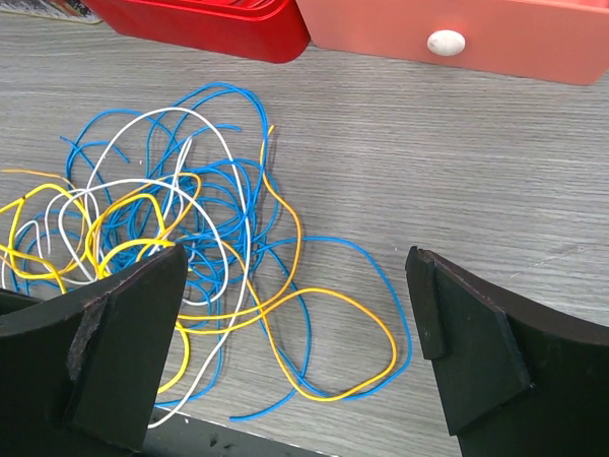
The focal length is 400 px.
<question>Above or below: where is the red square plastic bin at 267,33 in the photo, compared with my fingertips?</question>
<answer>Above</answer>
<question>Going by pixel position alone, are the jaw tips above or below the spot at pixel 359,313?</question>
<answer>Above</answer>
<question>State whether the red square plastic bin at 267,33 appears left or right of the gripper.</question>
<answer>Left</answer>
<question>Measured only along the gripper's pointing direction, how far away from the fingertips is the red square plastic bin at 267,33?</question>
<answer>174 mm</answer>
